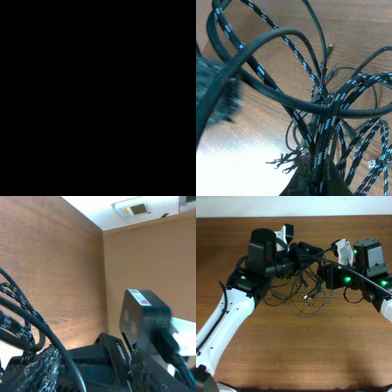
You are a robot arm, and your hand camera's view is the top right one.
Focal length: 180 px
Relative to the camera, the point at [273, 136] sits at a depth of 422 millimetres.
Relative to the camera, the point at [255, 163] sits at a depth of 429 millimetres.
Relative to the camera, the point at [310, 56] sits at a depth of 431 millimetres.
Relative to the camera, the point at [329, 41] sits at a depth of 411 millimetres.
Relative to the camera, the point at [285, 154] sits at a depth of 385 millimetres.
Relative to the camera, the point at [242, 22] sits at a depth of 703 millimetres.
